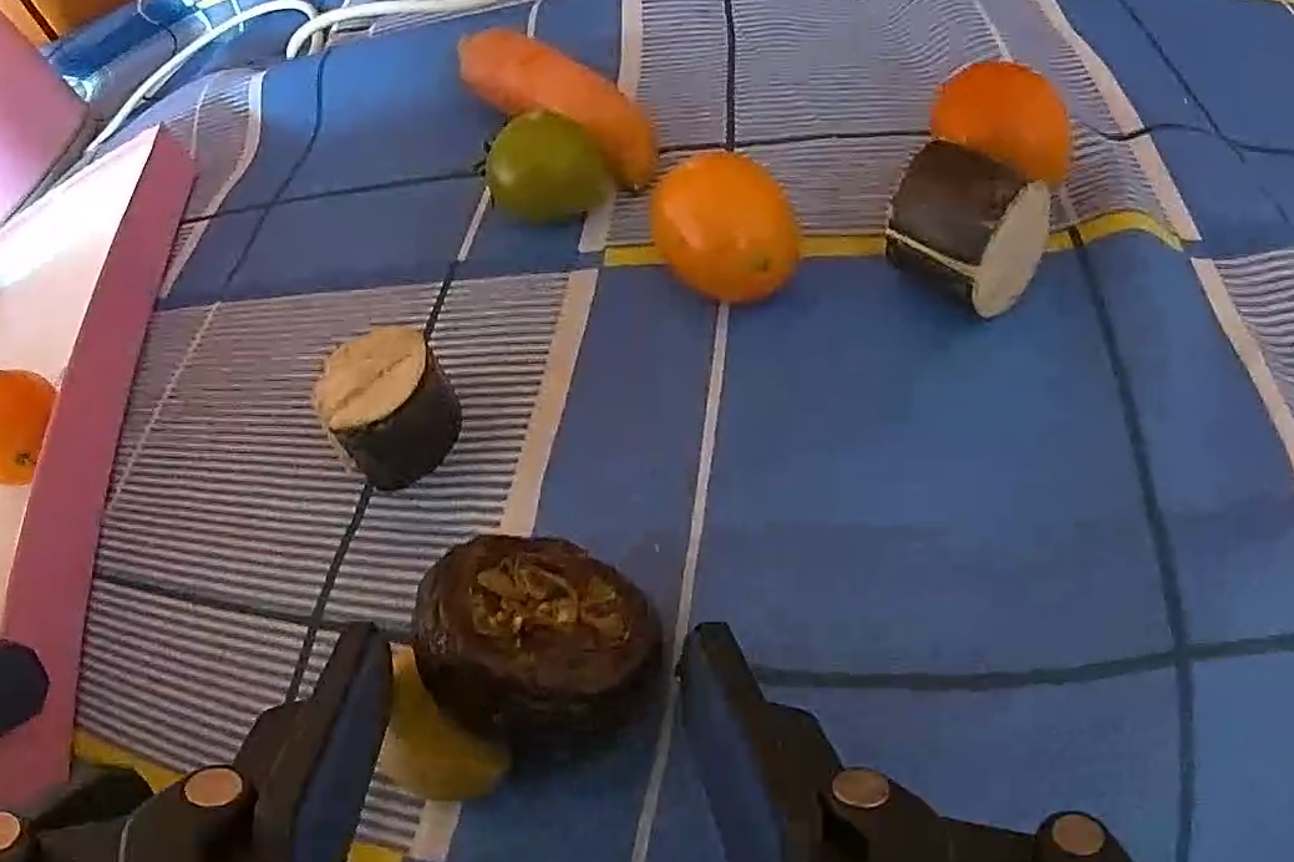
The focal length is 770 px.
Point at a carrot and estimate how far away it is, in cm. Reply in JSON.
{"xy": [519, 74], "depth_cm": 23.4}
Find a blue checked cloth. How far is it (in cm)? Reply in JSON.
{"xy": [1183, 546], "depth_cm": 10.4}
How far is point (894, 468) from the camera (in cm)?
13.9
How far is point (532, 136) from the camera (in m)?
0.201
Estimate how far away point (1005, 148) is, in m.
0.145
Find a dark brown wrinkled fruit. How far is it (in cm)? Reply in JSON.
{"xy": [539, 647], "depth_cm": 10.9}
